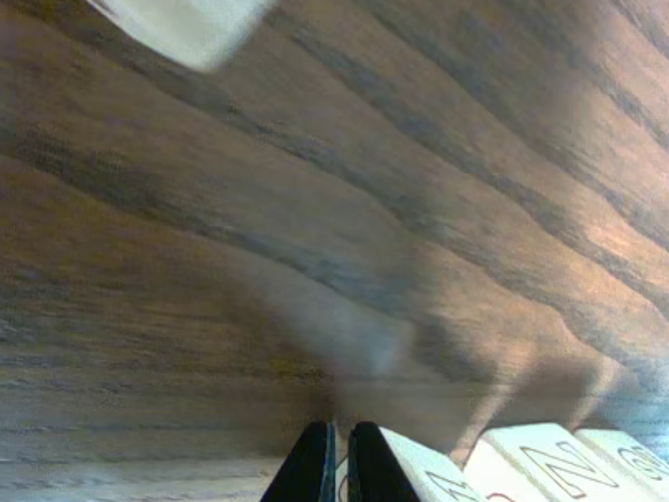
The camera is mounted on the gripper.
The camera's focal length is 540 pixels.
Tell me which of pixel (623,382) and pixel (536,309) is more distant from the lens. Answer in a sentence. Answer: The farther one is pixel (623,382).
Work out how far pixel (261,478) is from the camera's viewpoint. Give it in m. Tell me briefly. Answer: Around 0.096 m.
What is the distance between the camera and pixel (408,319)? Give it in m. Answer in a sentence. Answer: It's about 0.098 m away.
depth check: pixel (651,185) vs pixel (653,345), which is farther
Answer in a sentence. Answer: Pixel (653,345) is further.
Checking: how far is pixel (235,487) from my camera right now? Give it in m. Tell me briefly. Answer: Somewhere near 0.094 m.
